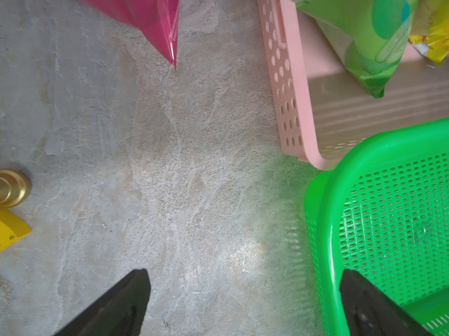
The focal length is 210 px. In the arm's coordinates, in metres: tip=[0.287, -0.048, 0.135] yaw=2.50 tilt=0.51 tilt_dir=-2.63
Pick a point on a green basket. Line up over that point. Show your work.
Green basket: pixel (428, 213)
Going straight down, the gripper lands at: (221, 208)
Error right in the picture: about 0.258 m
Error up in the picture: about -0.017 m
Picture right, in the arm's axes = (cos(yaw), sin(yaw)) = (cos(2.50), sin(2.50)) = (-0.801, 0.598)
Picture up, in the arm's axes = (-sin(yaw), cos(yaw)) = (-0.598, -0.801)
Move = error right * picture right + error up * picture up = 0.258 * (-0.801, 0.598) + (-0.017) * (-0.598, -0.801) = (-0.196, 0.168) m
Goal = tip + move = (0.287, -0.048) + (-0.196, 0.168) = (0.091, 0.120) m
Length of the move = sqrt((-0.196)^2 + 0.168^2) = 0.258 m
Lined up already (within 0.02 m)? 0.258 >= 0.02, so no
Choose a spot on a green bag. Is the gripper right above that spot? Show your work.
Green bag: pixel (359, 1)
Going straight down, the gripper lands at: (221, 208)
Error right in the picture: about 0.066 m
Error up in the picture: about 0.132 m
Picture right, in the arm's axes = (cos(yaw), sin(yaw)) = (cos(2.50), sin(2.50)) = (-0.801, 0.598)
Picture up, in the arm's axes = (-sin(yaw), cos(yaw)) = (-0.598, -0.801)
Move = error right * picture right + error up * picture up = 0.066 * (-0.801, 0.598) + 0.132 * (-0.598, -0.801) = (-0.132, -0.066) m
Goal = tip + move = (0.287, -0.048) + (-0.132, -0.066) = (0.155, -0.114) m
Length of the move = sqrt((-0.132)^2 + (-0.066)^2) = 0.148 m
Lined up (within 0.02 m)? 0.148 >= 0.02, so no
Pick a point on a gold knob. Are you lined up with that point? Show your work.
Gold knob: pixel (4, 188)
Going straight down, the gripper lands at: (221, 208)
Error right in the picture: about -0.171 m
Error up in the picture: about 0.028 m
Picture right, in the arm's axes = (cos(yaw), sin(yaw)) = (cos(2.50), sin(2.50)) = (-0.801, 0.598)
Picture up, in the arm's axes = (-sin(yaw), cos(yaw)) = (-0.598, -0.801)
Move = error right * picture right + error up * picture up = -0.171 * (-0.801, 0.598) + 0.028 * (-0.598, -0.801) = (0.120, -0.125) m
Goal = tip + move = (0.287, -0.048) + (0.120, -0.125) = (0.407, -0.173) m
Length of the move = sqrt(0.120^2 + (-0.125)^2) = 0.173 m
Lined up (within 0.02 m)? 0.173 >= 0.02, so no
